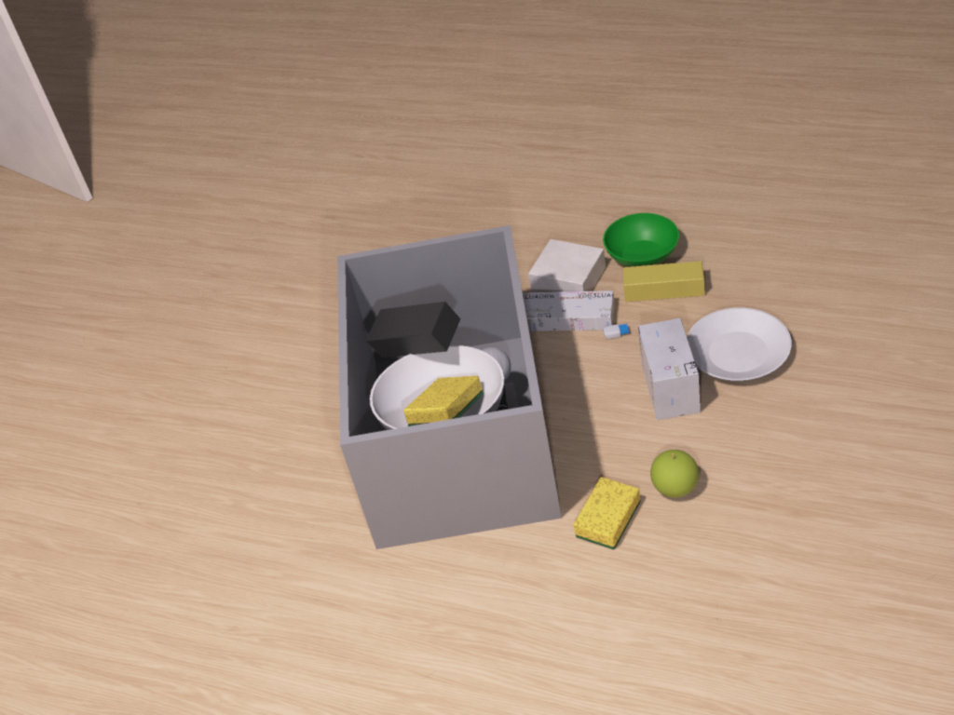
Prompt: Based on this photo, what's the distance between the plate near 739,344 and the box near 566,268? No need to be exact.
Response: Just about 1 ft.

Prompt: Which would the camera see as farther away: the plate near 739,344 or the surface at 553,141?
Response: The surface at 553,141, it's more distant.

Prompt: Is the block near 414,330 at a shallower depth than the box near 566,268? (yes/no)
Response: Yes

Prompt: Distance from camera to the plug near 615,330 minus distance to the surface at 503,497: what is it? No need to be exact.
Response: Around 1 ft, I think.

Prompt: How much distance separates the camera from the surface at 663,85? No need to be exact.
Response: It's roughly 8 ft from the lens.

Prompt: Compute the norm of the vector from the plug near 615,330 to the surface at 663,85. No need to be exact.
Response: That's roughly 2 ft.

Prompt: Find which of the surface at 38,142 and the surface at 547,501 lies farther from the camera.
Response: The surface at 38,142 is deeper.

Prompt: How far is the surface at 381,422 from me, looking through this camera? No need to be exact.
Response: 6 ft, roughly.

